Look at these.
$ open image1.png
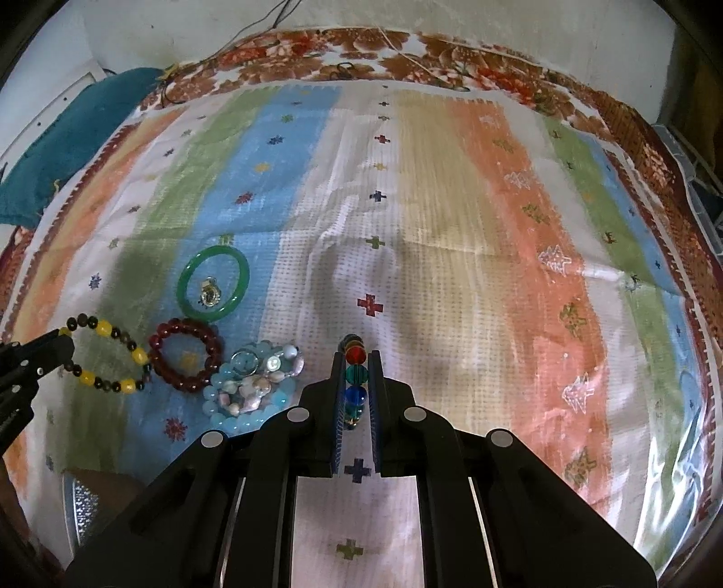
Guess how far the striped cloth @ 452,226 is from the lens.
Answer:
9.5 inches
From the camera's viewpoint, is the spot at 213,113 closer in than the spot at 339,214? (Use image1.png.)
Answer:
no
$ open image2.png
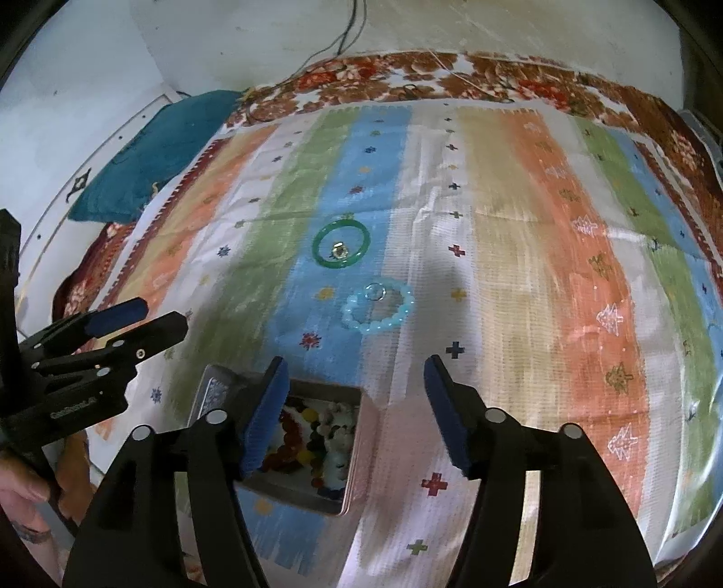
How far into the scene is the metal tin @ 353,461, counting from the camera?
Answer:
5.9 inches
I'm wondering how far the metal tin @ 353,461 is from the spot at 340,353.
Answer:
4.9 inches
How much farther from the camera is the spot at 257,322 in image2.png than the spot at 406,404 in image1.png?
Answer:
8.4 inches
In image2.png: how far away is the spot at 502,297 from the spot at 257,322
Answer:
10.5 inches
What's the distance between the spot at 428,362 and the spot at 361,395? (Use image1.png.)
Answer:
3.3 inches
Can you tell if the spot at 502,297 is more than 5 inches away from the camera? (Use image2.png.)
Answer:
yes
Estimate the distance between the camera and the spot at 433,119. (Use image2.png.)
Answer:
18.4 inches
